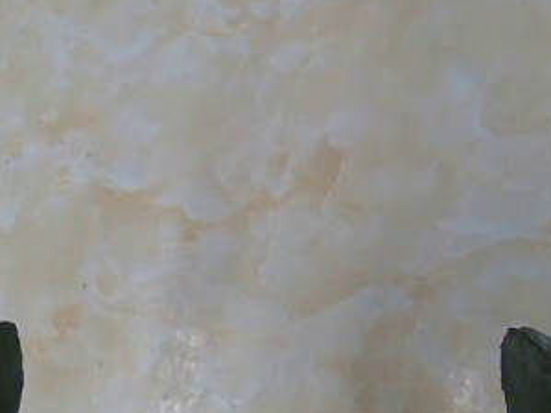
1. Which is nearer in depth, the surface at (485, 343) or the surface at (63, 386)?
the surface at (485, 343)
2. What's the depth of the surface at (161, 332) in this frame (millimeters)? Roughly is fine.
280 millimetres
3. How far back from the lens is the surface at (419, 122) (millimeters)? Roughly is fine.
260 millimetres
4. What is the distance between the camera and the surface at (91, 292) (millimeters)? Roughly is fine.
296 millimetres
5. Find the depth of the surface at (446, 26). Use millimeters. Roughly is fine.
264 millimetres
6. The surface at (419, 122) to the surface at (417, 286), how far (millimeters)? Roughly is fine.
54 millimetres
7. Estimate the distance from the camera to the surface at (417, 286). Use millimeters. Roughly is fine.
247 millimetres
